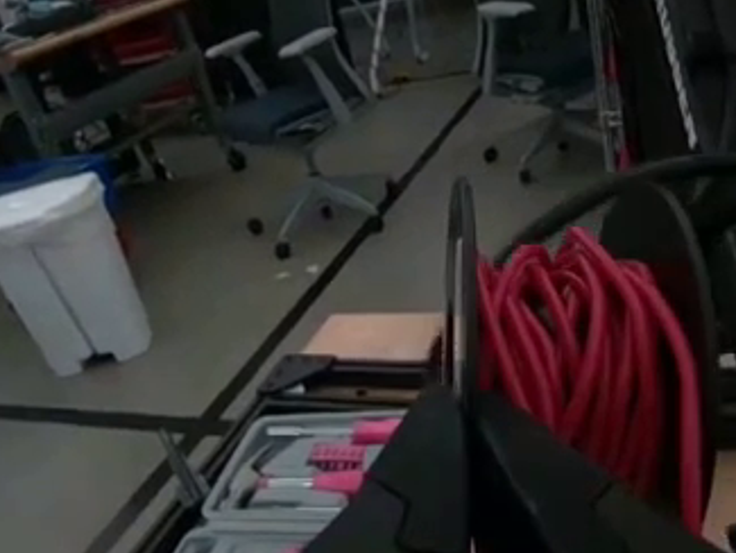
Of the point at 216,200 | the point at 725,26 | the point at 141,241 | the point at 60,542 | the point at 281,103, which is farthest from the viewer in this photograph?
the point at 216,200

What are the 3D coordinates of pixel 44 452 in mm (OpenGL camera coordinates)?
(-977, -533, -2254)

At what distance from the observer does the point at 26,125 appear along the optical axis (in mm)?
3215

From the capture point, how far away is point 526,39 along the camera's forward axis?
2.94 meters

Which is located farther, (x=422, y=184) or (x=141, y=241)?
(x=141, y=241)

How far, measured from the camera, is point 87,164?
2937 millimetres

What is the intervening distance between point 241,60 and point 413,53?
7.227ft

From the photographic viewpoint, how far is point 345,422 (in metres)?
0.63

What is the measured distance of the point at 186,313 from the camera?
2848 millimetres

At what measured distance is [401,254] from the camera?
2.79m

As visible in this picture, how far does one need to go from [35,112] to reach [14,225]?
110.5cm

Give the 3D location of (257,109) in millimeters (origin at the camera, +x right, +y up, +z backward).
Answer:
(-458, 693, -3113)

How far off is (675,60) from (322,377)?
46.6 cm

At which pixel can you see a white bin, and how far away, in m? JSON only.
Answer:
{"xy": [78, 270], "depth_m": 2.476}

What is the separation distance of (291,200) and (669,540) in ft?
11.92

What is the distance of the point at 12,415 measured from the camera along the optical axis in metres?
2.51

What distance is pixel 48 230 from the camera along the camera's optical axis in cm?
236.2
